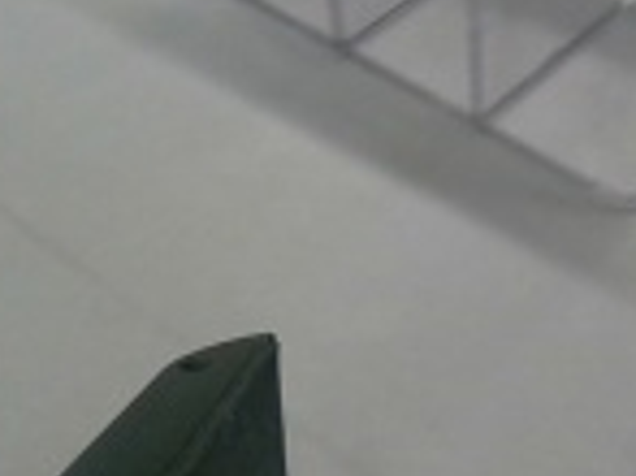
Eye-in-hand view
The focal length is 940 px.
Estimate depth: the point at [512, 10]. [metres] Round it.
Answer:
0.19
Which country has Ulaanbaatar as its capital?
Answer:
Mongolia
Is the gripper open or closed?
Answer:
It's not possible to tell, because only one dark finger-like tip is in view.
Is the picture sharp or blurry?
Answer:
Somewhat blurry
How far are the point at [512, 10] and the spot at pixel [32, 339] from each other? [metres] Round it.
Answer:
0.11
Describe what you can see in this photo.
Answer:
A plain, light grey surface fills most of the view. A dark, pointed piece, probably part of the gripper, rises from the bottom edge towards the left. At the upper right there is a grey lattice of thin bars, like a wire frame, with a soft shadow band running beside it.
